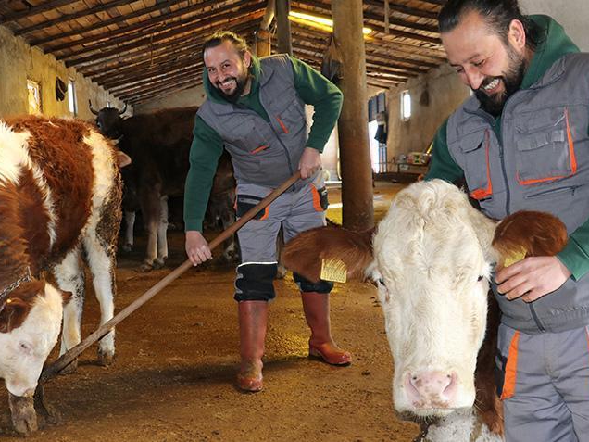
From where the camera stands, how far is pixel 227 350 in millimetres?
4567

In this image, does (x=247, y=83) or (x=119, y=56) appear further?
(x=119, y=56)

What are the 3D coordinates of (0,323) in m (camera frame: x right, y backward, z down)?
(-1.46, -3.02, 0.51)

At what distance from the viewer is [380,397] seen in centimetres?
356

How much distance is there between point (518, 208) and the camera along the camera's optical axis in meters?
1.96

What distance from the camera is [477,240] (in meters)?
2.06

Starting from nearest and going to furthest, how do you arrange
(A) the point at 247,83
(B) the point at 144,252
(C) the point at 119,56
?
(A) the point at 247,83, (B) the point at 144,252, (C) the point at 119,56

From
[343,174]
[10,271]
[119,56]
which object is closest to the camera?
[10,271]

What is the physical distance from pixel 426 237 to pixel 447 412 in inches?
21.9

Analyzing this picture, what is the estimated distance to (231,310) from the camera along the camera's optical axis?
225 inches

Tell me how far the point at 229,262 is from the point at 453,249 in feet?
20.7

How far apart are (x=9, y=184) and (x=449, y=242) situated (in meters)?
2.54

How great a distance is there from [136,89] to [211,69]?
67.1 feet

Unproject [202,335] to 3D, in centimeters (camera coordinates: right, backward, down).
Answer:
(-74, -494, 92)

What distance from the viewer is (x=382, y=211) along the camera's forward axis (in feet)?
38.0

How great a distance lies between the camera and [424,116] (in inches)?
864

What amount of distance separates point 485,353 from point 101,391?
2.48m

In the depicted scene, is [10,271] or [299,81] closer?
[10,271]

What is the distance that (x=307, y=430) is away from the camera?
3.17m

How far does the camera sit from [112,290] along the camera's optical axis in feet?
15.1

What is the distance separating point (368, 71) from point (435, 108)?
9.74 ft

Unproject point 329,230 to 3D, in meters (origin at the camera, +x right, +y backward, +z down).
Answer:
(0.13, -2.30, 0.03)

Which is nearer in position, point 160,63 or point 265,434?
point 265,434
